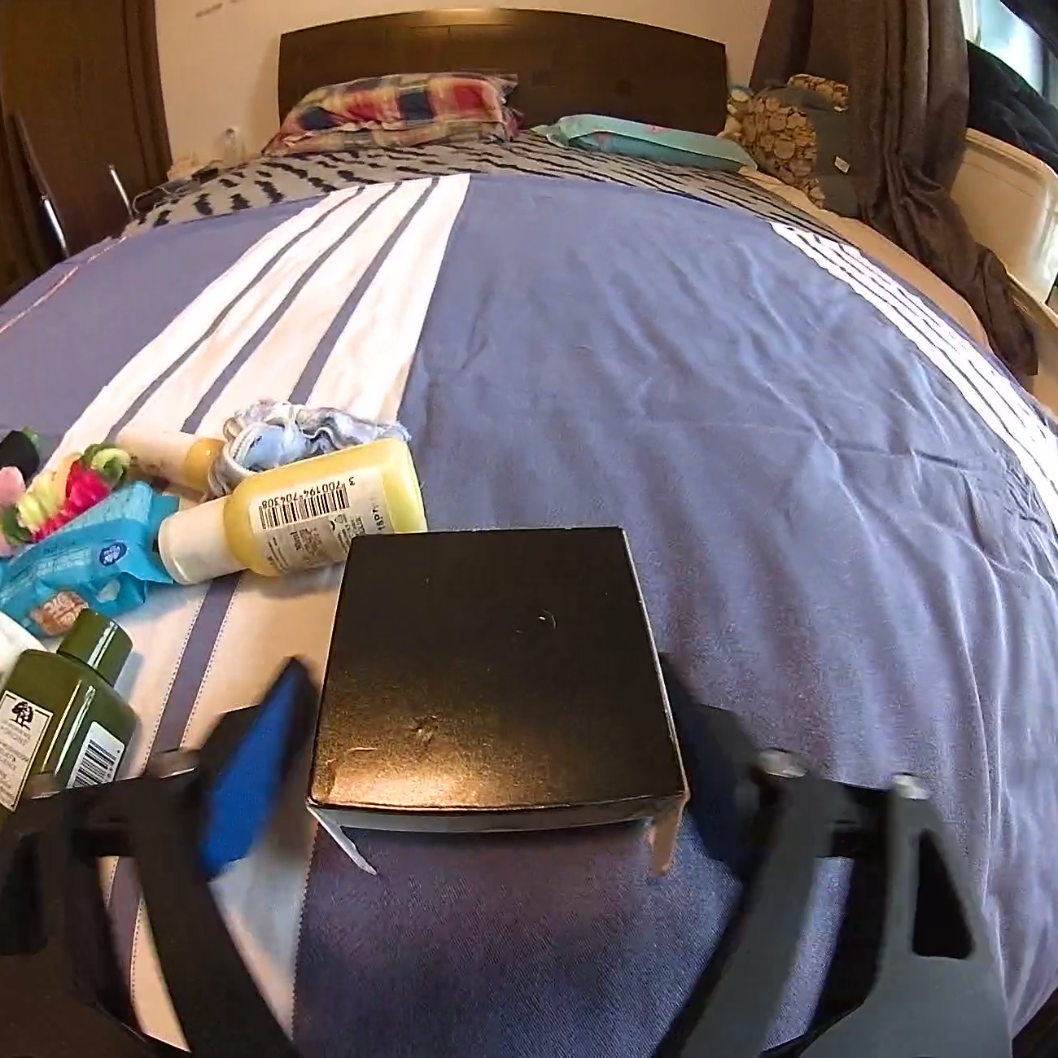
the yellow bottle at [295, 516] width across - 3 centimeters.
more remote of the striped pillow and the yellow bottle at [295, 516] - The striped pillow.
